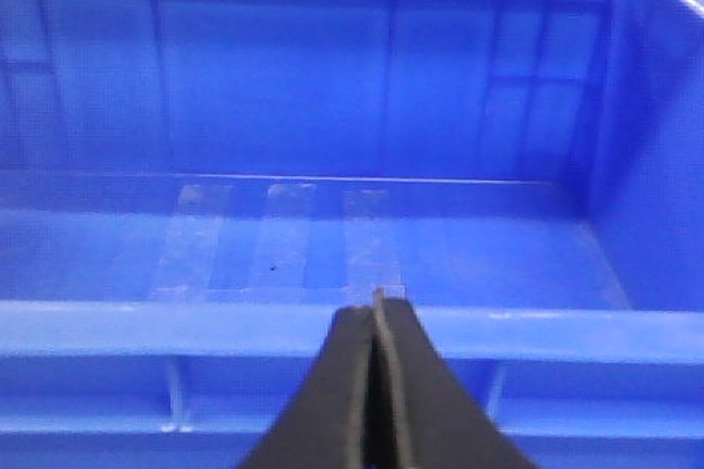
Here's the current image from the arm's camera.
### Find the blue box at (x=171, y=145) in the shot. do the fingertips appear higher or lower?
Lower.

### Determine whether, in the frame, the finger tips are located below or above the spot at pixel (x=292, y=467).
Above.

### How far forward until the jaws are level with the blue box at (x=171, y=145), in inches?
Around 13.8 inches.

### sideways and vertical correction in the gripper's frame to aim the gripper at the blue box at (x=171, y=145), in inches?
5.0 inches left / 3.5 inches down.

